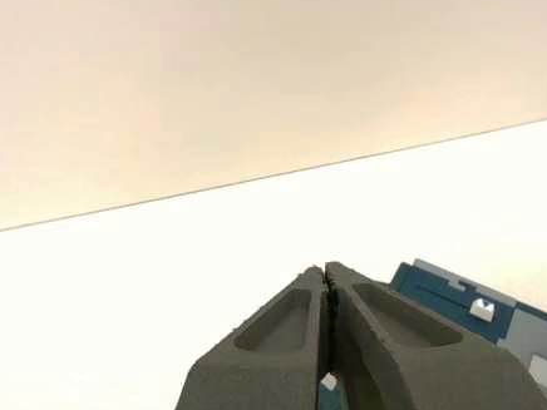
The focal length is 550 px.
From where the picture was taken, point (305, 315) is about 11 centimeters away.
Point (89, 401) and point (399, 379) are 52 centimeters apart.
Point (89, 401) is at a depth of 54 centimeters.
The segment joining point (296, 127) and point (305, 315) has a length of 60 centimeters.
